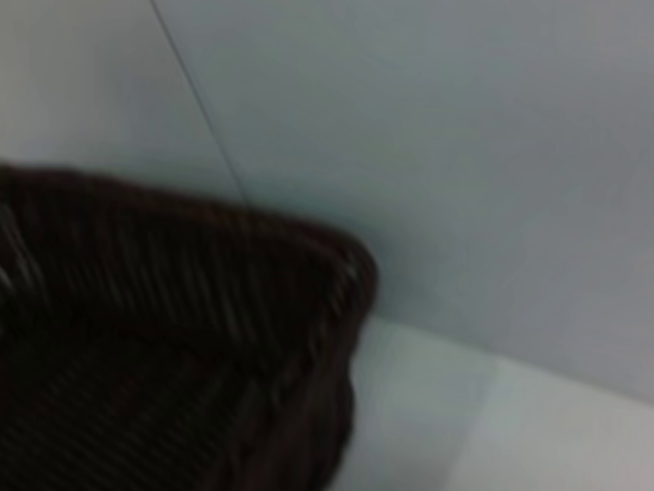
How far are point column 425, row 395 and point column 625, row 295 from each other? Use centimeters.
~11.2 cm
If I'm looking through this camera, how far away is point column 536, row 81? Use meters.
~0.283 m
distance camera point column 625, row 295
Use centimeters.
~33.6 cm
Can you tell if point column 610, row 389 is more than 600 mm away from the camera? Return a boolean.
false
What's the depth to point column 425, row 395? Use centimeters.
~40.9 cm
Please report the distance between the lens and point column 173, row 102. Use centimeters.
~41.5 cm
